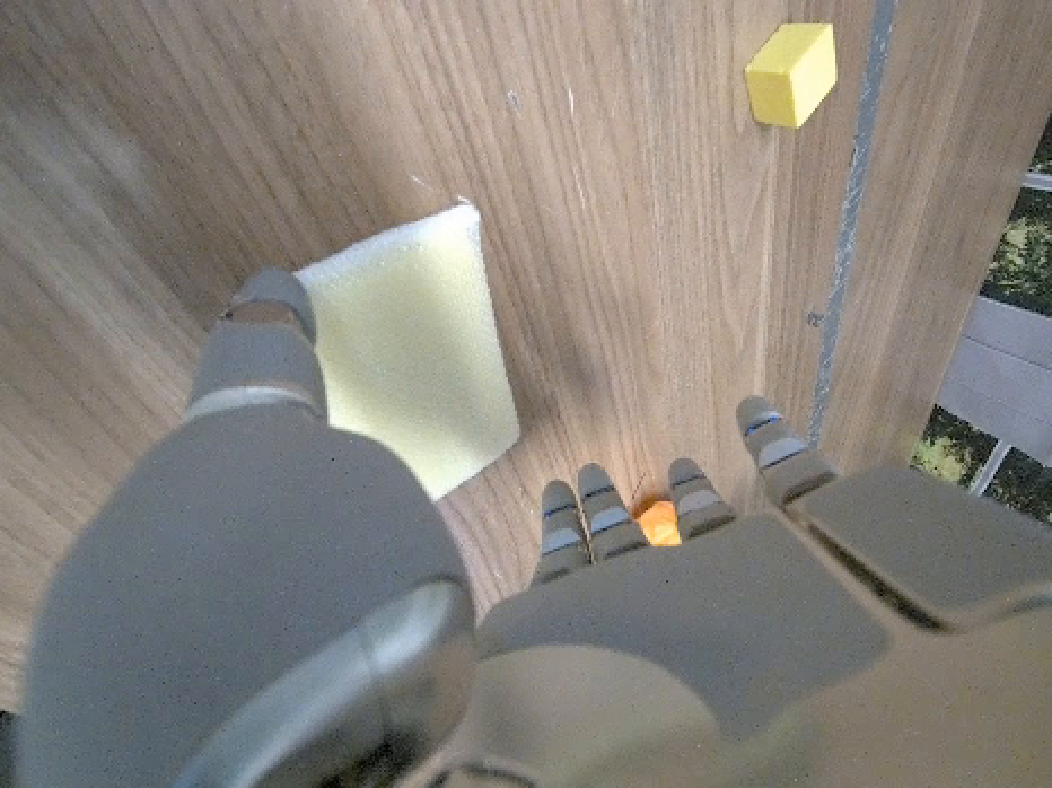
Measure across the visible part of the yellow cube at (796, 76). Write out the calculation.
Actual size: about 3.8 cm
Edge pixels: (746, 76), (836, 76)
Size in pixels = 836 - 746 = 90 px
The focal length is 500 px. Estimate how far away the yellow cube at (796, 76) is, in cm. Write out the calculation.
Distance = focal length * actual size / size in pixels = 500 * 3.8 / 90 = 21.1 cm
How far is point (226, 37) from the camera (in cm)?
12.9
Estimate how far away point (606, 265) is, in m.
0.233
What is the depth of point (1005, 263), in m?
0.496
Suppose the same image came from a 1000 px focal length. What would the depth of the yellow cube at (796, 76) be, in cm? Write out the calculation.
Distance = focal length * actual size / size in pixels = 1000 * 3.8 / 90 = 42.2 cm
